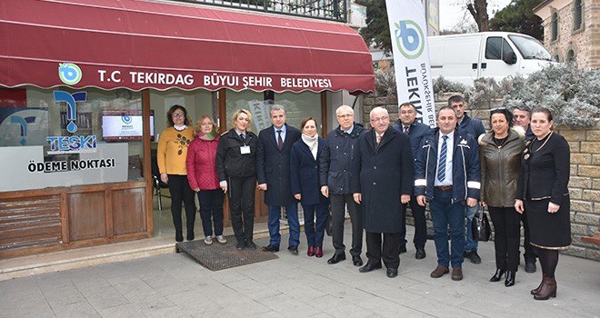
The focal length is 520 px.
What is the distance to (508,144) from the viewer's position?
511cm

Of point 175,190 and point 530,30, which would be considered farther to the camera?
point 530,30

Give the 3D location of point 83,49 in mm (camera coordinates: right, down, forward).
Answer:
(-2392, -1208, 5711)

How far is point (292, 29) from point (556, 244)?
14.9 ft

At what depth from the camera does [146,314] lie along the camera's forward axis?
461 cm

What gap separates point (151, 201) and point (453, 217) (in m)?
3.98

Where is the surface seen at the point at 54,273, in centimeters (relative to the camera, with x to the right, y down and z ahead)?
(-279, 130, 588)

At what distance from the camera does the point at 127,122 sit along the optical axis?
695 cm

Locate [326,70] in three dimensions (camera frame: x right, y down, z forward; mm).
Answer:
(388, -1281, 7484)

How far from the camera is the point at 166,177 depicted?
684 centimetres

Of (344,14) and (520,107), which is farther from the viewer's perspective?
(344,14)

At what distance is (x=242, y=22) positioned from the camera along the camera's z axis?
7109mm

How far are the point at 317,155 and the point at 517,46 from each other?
7713mm

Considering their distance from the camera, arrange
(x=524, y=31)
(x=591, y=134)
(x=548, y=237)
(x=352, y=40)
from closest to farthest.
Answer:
(x=548, y=237)
(x=591, y=134)
(x=352, y=40)
(x=524, y=31)

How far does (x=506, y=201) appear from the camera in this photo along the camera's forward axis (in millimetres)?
5086

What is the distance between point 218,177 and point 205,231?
0.83 meters

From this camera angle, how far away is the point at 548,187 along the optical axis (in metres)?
4.70

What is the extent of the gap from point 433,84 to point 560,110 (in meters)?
2.26

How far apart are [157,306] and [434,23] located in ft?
29.6

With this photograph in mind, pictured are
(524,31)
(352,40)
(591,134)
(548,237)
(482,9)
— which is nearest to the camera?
(548,237)

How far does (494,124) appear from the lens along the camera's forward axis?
5.08 m

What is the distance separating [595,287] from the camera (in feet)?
16.9
